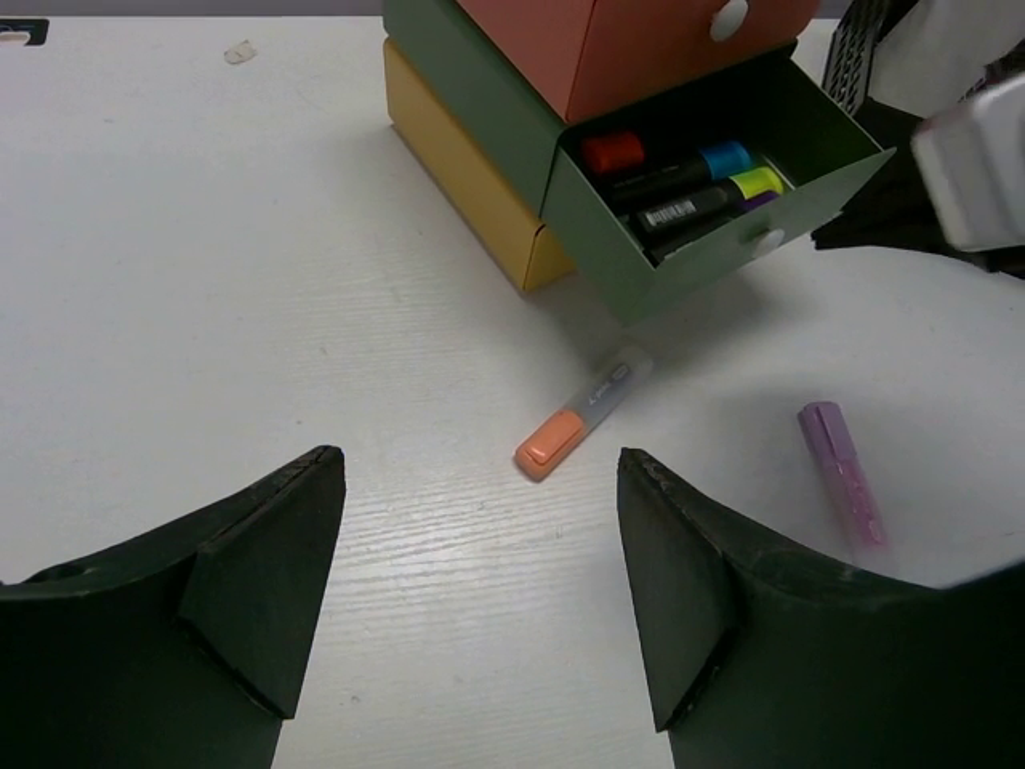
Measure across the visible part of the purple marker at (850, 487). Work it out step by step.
Real size ~ 2.5 cm
Endpoints: (829, 496), (867, 481)
Size in the image = sqrt((867 - 829)**2 + (496 - 481)**2) = 41 px
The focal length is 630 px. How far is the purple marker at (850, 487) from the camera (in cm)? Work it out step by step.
Depth = focal length * real size / size in the image = 630 * 2.5 / 41 = 38.4 cm
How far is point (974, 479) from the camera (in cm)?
42.5
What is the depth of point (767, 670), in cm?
6.4
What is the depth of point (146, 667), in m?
0.069
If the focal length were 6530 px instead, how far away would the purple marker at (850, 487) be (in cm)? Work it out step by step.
Depth = focal length * real size / size in the image = 6530 * 2.5 / 41 = 398.2 cm
